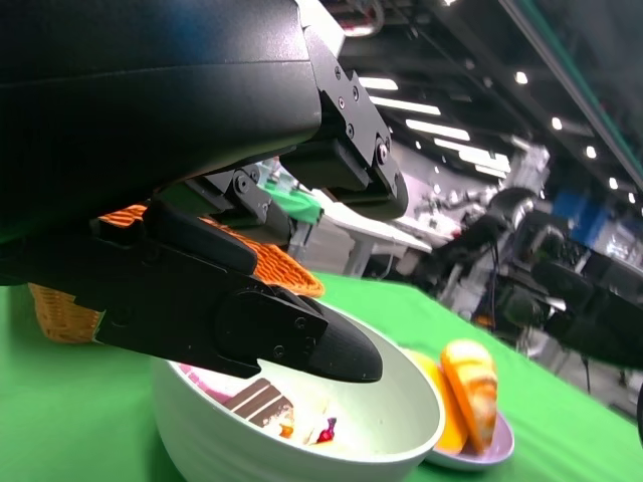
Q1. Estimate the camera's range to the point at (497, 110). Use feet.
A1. 19.5

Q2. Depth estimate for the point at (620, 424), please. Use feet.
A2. 2.1

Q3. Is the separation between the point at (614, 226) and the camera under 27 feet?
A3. yes

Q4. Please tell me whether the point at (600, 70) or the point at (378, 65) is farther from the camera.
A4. point at (378, 65)

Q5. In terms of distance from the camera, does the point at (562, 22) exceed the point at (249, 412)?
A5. yes

